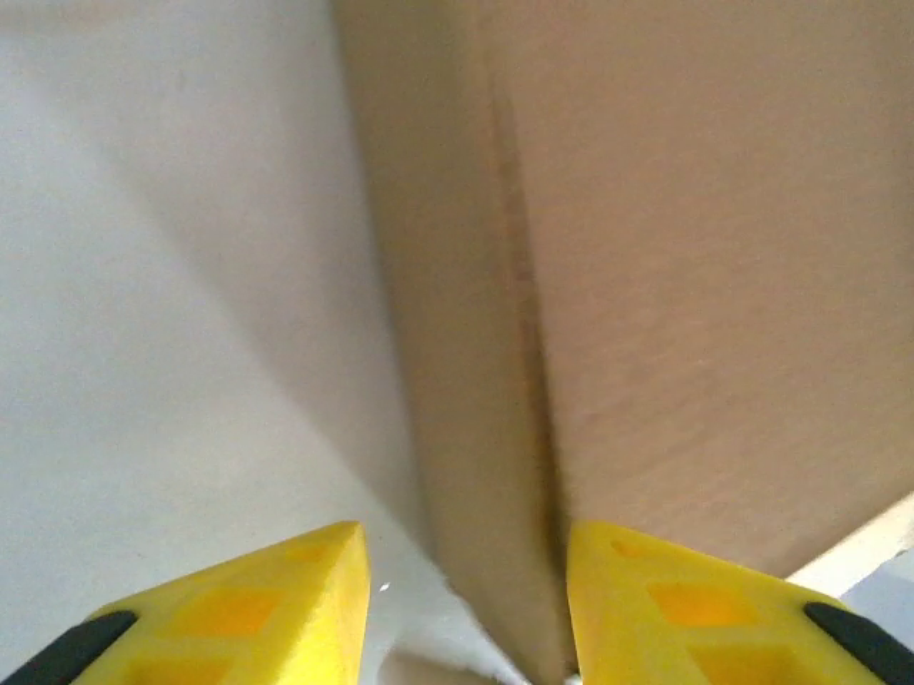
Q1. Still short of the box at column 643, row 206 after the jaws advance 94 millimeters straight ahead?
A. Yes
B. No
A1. B. No

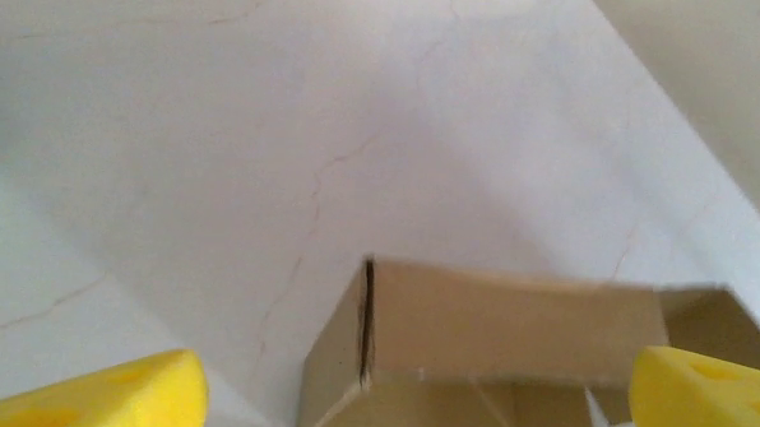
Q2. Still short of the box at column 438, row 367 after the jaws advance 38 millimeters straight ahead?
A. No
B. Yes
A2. B. Yes

